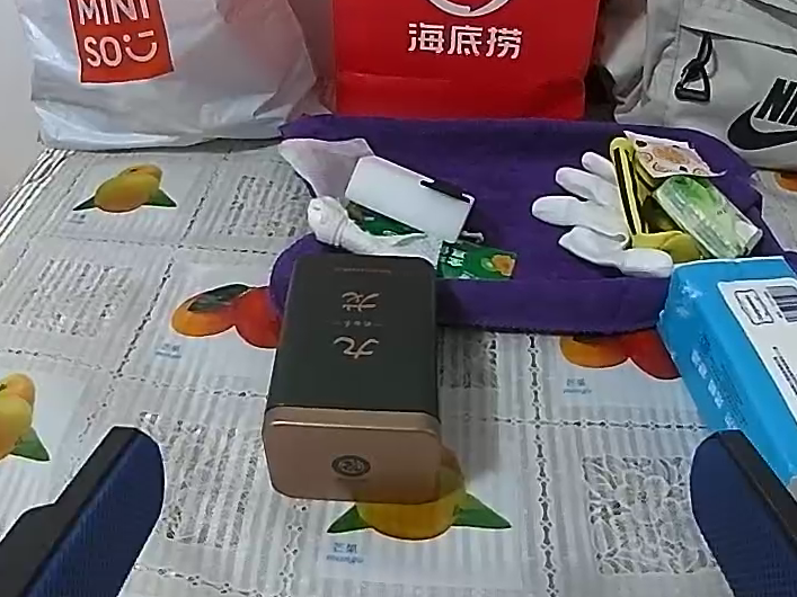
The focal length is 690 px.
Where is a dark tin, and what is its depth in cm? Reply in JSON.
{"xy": [355, 376], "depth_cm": 31.7}
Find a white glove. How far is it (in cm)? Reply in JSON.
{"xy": [592, 207], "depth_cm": 49.5}
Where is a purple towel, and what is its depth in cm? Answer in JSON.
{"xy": [530, 292], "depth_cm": 41.3}
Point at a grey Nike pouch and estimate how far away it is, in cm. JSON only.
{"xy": [772, 78], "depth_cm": 56.8}
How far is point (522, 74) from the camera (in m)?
0.59
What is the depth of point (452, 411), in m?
0.38
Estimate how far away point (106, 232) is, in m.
0.49
